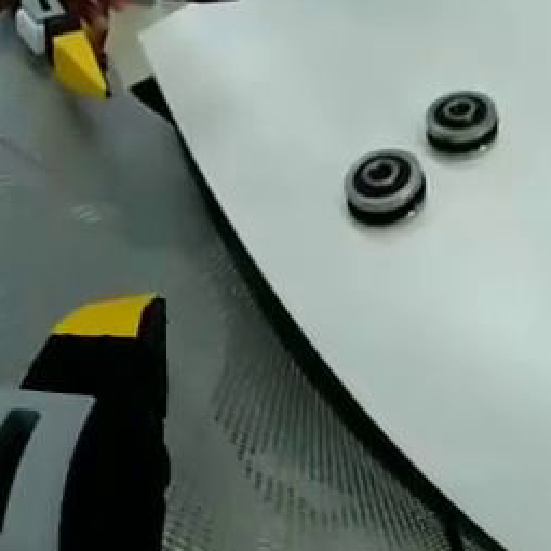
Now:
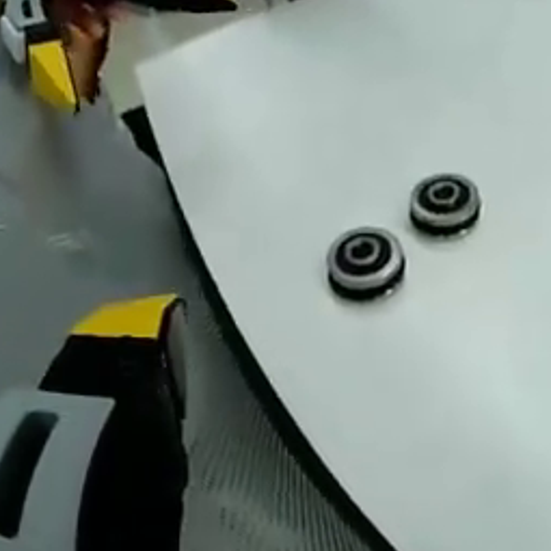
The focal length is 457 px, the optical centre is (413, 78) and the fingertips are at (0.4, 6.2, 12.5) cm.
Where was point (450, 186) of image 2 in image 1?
[466, 103]
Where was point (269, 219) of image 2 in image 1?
[283, 156]
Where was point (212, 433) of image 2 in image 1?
[235, 381]
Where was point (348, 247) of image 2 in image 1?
[366, 170]
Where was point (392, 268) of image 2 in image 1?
[412, 188]
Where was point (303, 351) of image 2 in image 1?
[324, 286]
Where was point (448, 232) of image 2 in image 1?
[467, 148]
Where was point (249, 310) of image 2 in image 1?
[267, 252]
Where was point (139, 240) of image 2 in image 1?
[155, 201]
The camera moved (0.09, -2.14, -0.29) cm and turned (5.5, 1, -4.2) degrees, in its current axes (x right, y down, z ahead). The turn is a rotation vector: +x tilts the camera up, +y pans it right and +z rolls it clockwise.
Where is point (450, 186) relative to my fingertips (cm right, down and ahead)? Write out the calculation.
Same point in image 1: (466, 103)
Lens distortion: too large to triangulate
Depth ≈ 27.0 cm
Right of the camera = (x - centre x) · depth / focal length = (450 - 413) · 27.0 / 457 = 2.2 cm
Down from the camera = (y - centre y) · depth / focal length = (186 - 78) · 27.0 / 457 = 6.4 cm
Offset = (right, down, depth) - fingertips = (2.2, 6.4, 27.0) - (0.4, 6.2, 12.5) = (1.8, 0.2, 14.5) cm
Between the fingers? no
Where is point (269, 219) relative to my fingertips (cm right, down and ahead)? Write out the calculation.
Same point in image 1: (283, 156)
Lens distortion: too large to triangulate
Depth ≈ 28.6 cm
Right of the camera ≈ -9.7 cm
Down from the camera ≈ 9.4 cm
Offset = (right, down, depth) - fingertips = (-9.7, 9.4, 28.6) - (0.4, 6.2, 12.5) = (-10.1, 3.2, 16.1) cm
Between the fingers? no
